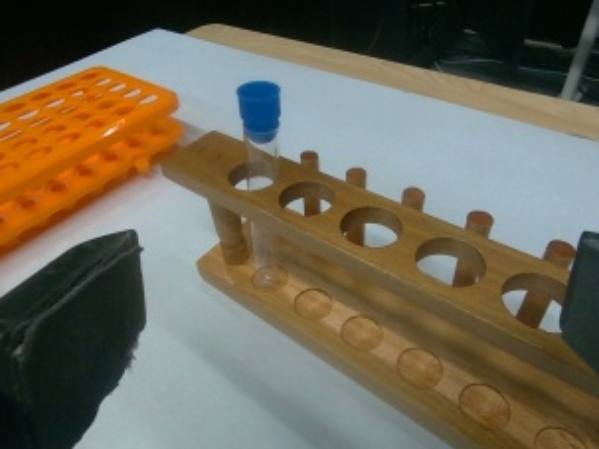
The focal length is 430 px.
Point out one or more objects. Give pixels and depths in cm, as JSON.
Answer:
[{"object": "wooden rack", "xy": [384, 273], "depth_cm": 14.2}]

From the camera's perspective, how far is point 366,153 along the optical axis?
34.2 centimetres

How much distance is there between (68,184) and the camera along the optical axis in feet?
1.011

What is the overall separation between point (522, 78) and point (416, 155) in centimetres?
172.1

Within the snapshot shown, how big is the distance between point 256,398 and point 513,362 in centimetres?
11.8

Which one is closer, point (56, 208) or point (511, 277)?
point (511, 277)

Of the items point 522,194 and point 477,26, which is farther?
point 477,26

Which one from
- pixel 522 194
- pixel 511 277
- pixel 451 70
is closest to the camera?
pixel 511 277

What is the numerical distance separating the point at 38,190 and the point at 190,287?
141 mm

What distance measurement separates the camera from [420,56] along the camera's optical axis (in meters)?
1.767

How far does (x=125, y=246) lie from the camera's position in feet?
0.263

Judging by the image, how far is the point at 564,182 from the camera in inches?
11.58

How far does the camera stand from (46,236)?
0.996 ft

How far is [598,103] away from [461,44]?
712mm

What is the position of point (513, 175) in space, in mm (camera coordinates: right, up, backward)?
(154, 36, -306)

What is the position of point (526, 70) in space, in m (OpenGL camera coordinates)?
(0.965, 0.654, -1.791)

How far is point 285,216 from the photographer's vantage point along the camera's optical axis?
0.167 meters

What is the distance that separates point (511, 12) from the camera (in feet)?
4.952
